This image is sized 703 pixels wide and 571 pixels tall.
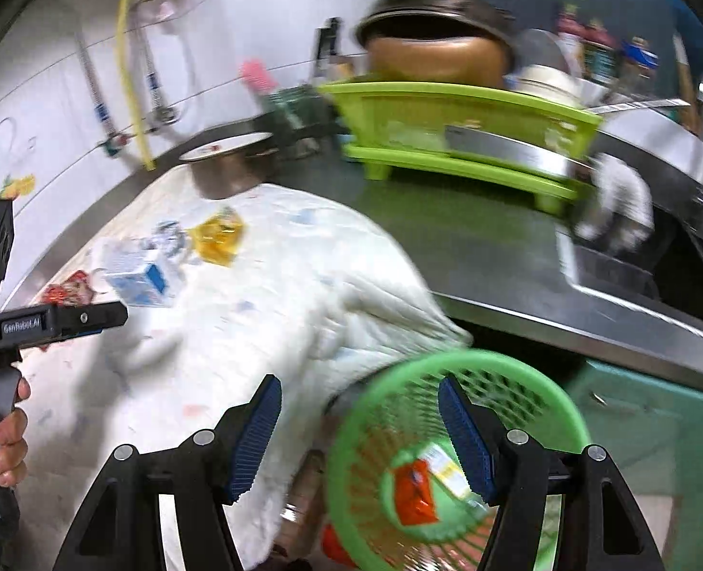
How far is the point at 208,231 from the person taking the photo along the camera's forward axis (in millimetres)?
352

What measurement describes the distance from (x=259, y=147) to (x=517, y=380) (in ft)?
1.81

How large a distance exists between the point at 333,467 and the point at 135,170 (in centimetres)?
70.7

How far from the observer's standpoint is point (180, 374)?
0.25 meters

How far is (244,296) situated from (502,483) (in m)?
0.30

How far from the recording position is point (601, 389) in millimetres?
261

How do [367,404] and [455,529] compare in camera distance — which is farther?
[455,529]

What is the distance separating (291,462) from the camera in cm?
33.6

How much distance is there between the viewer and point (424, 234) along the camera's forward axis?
368 millimetres

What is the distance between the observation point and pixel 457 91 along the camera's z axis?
307 millimetres

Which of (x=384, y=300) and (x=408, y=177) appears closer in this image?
(x=384, y=300)

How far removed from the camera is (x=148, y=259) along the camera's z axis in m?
0.29

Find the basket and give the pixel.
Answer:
[459,477]

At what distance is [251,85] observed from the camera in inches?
20.93

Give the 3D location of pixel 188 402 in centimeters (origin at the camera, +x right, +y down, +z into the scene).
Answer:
(-15.0, 10.4, 22.6)

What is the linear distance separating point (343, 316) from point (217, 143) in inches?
20.80

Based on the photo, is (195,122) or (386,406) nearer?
(386,406)

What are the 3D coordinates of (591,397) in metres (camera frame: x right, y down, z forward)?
(0.322, 0.143, 0.277)
